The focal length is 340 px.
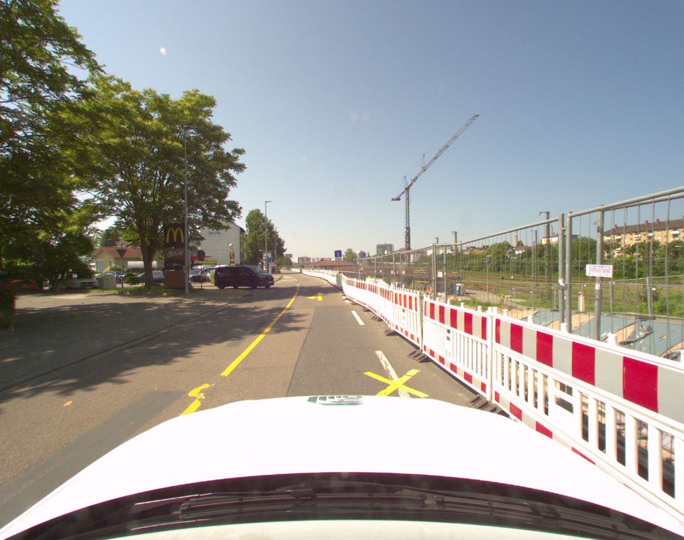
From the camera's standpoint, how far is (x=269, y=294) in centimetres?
2219

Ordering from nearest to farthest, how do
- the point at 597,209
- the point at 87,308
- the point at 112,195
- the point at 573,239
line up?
1. the point at 597,209
2. the point at 573,239
3. the point at 87,308
4. the point at 112,195

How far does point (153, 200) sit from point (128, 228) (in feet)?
8.52

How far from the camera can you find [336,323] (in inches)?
371

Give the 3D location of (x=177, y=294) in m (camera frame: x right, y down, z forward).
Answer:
(-9.83, 1.43, 19.61)

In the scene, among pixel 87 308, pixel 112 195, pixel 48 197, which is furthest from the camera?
pixel 112 195

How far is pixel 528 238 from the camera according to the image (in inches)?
143

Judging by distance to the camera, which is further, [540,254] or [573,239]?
[540,254]

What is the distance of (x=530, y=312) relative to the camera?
88.0ft

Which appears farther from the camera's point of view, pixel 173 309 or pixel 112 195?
pixel 112 195

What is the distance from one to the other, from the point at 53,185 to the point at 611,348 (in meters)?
21.7

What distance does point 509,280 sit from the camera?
3.86 meters

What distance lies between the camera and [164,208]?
81.2 feet

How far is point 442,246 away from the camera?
6116 millimetres

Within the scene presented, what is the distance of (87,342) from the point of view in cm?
745

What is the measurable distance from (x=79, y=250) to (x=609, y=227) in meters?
32.1

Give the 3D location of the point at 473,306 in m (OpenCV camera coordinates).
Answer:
(13.39, 3.70, 35.05)

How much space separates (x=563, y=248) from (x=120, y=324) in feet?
36.7

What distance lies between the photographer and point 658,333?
519 inches

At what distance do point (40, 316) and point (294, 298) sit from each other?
10404mm

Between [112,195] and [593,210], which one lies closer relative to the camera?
[593,210]

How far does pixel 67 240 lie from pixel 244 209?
511 inches

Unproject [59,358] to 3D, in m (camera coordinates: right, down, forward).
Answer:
(-5.26, 1.63, 6.06)
